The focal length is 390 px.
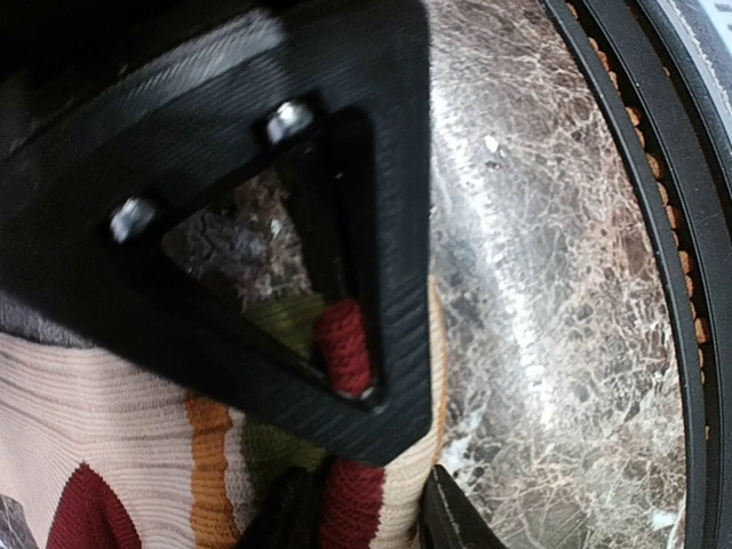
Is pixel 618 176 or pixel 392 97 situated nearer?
pixel 392 97

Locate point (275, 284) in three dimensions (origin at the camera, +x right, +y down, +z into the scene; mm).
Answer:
(-22, 2, 103)

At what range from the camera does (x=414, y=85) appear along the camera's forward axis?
1.78 inches

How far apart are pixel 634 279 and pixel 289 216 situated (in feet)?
0.334

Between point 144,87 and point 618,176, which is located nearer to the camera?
point 144,87

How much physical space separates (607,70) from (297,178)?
114mm

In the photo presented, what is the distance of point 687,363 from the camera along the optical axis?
9.4cm

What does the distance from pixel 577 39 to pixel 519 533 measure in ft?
0.524

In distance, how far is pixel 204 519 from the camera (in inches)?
3.67

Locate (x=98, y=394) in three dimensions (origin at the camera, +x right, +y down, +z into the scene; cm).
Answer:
(-8.1, 3.7, 10.1)

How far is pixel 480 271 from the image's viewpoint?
10.0cm

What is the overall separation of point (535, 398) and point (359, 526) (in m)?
0.058

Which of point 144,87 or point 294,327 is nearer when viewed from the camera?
point 144,87

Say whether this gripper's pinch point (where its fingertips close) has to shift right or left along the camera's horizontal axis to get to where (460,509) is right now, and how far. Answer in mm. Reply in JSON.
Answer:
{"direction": "right", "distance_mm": 19}

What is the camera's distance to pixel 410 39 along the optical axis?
0.042m

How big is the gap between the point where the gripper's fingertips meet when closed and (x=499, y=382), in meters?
0.044

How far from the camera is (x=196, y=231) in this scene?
0.342 feet

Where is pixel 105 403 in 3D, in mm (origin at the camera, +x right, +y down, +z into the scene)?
(-78, 40, 101)

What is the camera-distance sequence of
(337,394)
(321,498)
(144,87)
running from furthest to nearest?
1. (321,498)
2. (337,394)
3. (144,87)

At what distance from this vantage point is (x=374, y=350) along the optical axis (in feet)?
0.212

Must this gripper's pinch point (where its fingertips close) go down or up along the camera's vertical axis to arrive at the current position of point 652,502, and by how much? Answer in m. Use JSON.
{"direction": "down", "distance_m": 0.024}

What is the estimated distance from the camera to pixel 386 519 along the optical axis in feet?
0.251

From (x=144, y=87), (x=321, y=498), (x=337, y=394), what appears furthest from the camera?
(x=321, y=498)

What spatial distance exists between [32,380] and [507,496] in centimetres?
16.3

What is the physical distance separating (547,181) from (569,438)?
0.074 meters

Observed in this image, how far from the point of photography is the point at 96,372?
10.2 cm

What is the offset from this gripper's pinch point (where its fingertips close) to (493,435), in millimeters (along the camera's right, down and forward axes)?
(35, -10, 5)
